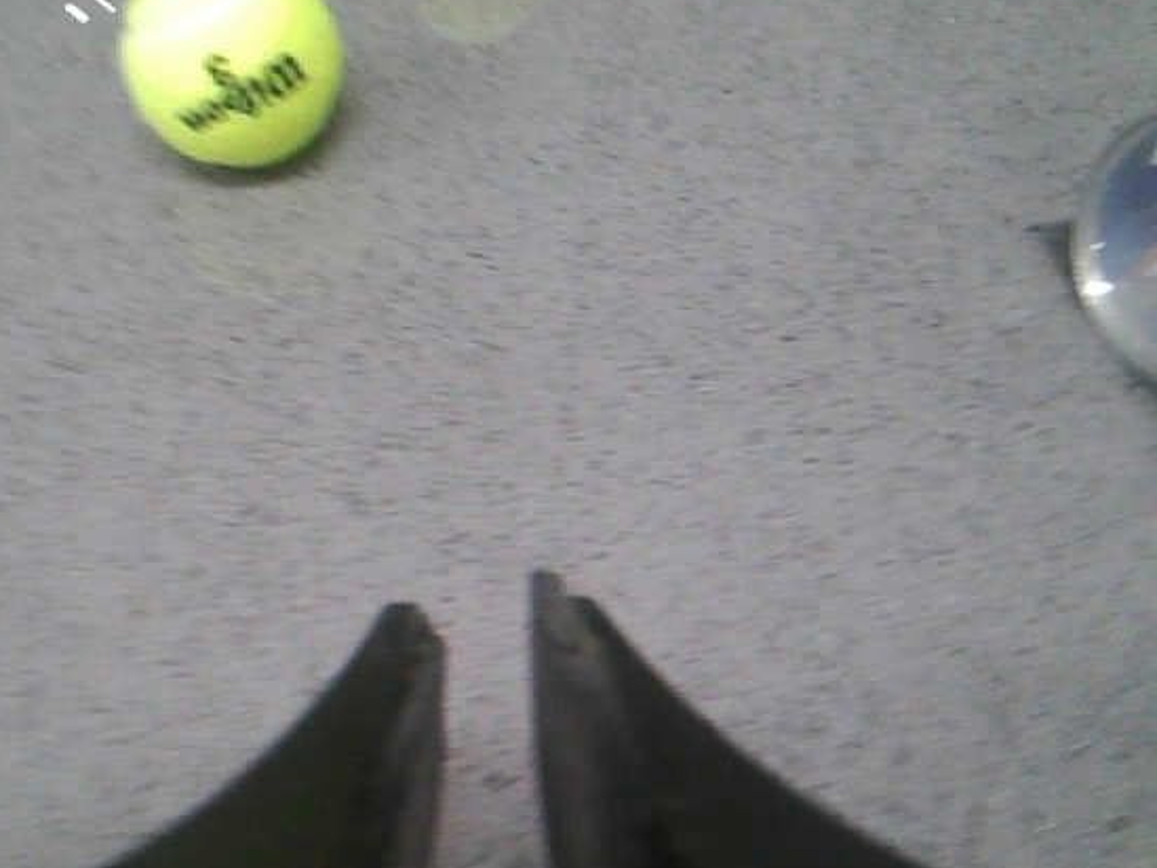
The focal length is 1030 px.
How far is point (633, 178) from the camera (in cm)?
34.2
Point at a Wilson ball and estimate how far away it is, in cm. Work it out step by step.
Pixel: (226, 55)
Edges: (121, 70), (342, 70)
Apparent size = 342 − 121 = 221 px
Real size ≈ 6.6 cm
Distance from the camera = focal length × real size / apparent size = 1030 × 6.6 / 221 = 30.8 cm
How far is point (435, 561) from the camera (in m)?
0.261
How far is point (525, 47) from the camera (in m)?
0.386
